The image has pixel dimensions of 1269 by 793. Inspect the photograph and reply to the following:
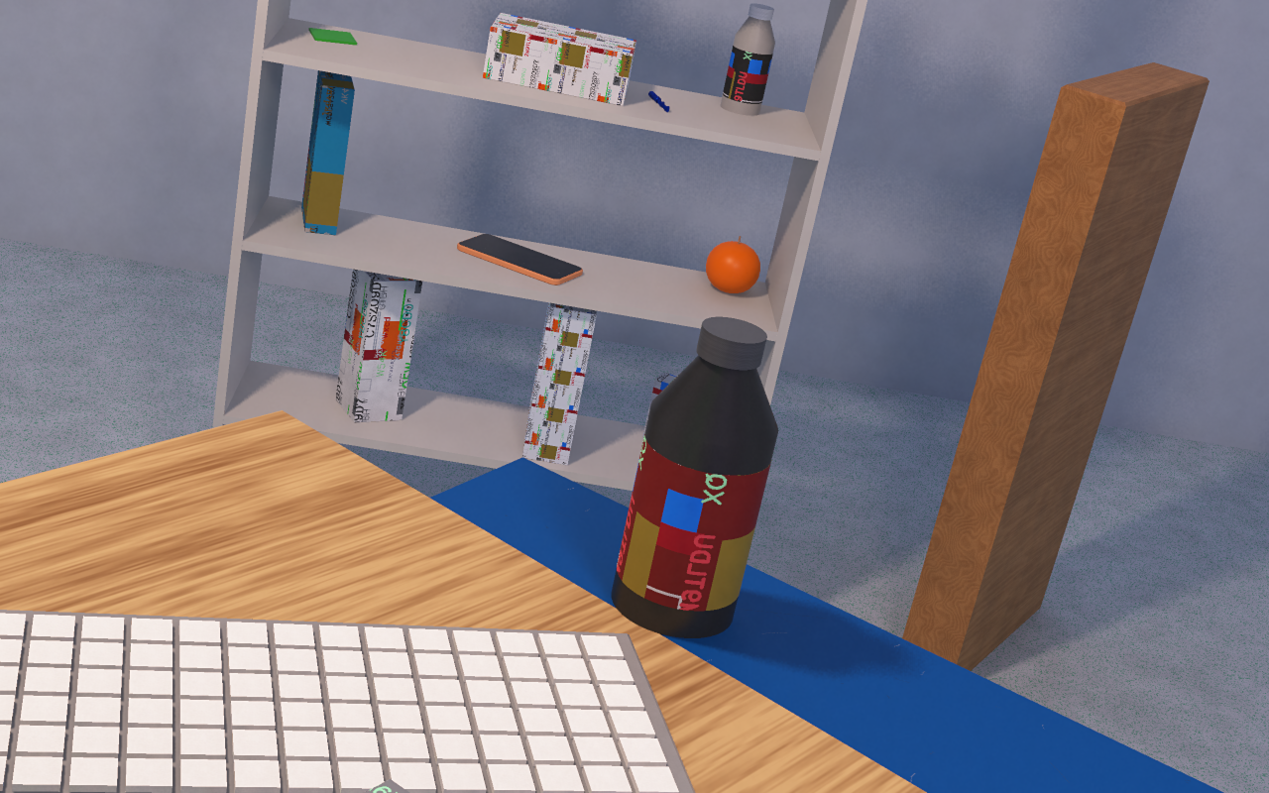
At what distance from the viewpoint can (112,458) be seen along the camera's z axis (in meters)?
0.880

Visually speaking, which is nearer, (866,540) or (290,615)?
(290,615)

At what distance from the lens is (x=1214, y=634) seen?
274.3 cm

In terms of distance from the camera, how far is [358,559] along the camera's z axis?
835mm

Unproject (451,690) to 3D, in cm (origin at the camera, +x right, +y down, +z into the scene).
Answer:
(-7.4, 11.9, 71.9)

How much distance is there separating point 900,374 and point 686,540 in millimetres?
2678

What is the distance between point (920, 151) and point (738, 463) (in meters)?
2.559

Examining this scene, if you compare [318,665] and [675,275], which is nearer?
[318,665]

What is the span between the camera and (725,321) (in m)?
0.803

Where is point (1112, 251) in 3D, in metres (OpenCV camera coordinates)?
(0.620, -0.188, 2.295)

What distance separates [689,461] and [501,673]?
0.129 m

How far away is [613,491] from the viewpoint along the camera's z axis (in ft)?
9.203

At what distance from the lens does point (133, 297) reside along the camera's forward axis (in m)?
3.151

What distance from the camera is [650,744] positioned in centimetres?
71.0

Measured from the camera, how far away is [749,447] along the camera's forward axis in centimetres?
79.1

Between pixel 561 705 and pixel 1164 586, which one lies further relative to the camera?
pixel 1164 586

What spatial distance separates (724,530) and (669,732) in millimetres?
111
